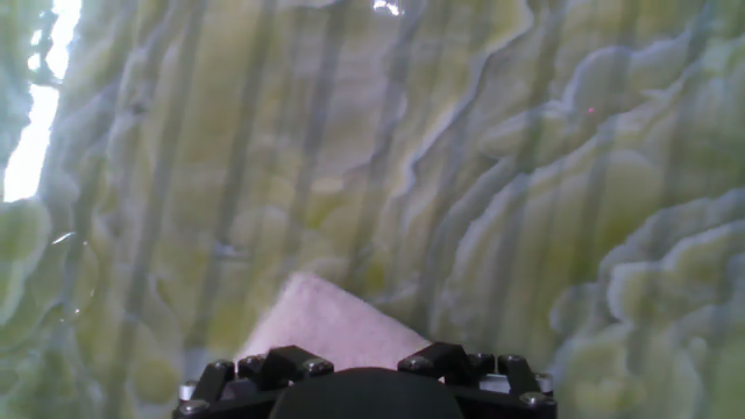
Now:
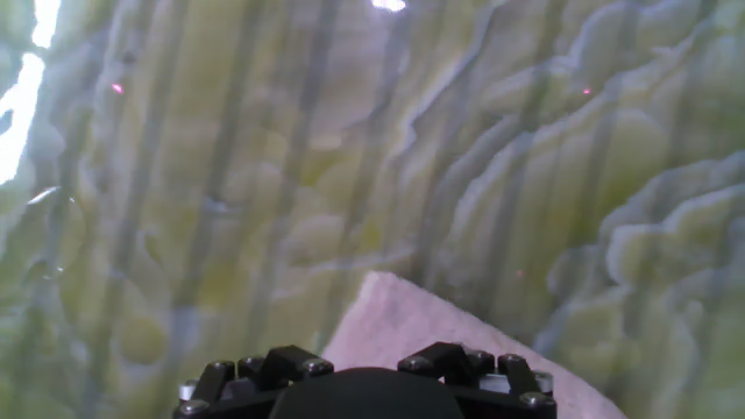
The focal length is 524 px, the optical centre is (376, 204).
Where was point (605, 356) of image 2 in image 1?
[608, 393]
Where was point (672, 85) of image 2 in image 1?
[666, 125]
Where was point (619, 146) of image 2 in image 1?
[616, 185]
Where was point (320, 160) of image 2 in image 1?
[324, 203]
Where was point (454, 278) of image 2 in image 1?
[456, 317]
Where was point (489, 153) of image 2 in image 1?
[488, 193]
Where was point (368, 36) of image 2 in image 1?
[368, 84]
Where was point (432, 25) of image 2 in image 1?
[430, 72]
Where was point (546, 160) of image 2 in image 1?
[544, 199]
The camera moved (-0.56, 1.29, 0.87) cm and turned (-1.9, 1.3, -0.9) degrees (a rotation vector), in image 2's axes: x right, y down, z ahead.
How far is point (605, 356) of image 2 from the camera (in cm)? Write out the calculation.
Match in image 1: (608, 393)
Lens distortion: small
With the camera's turn undone = (608, 393) rotated by (1.9, -1.3, 0.9) degrees = (589, 375)
Parallax in y = 375 - 356 = 19 px
Pixels from centre = 375 - 204 = 171 px
Depth = (focal length × move down - pixels from centre × move ahead) / parallax = (524 × 1.29 - 171 × 0.87) / 19 = (675.96 - 148.77) / 19 = 527.19 / 19 = 27.7 cm
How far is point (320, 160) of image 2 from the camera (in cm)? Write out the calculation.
Match in image 1: (324, 203)
Lens distortion: small
With the camera's turn undone = (324, 203) rotated by (1.9, -1.3, 0.9) degrees = (312, 185)
Parallax in y = 185 - 160 = 25 px
Pixels from centre = 185 - 204 = -19 px
Depth = (focal length × move down - pixels from centre × move ahead) / parallax = (524 × 1.29 - (-19) × 0.87) / 25 = (675.96 - (-16.53)) / 25 = 692.49 / 25 = 27.7 cm
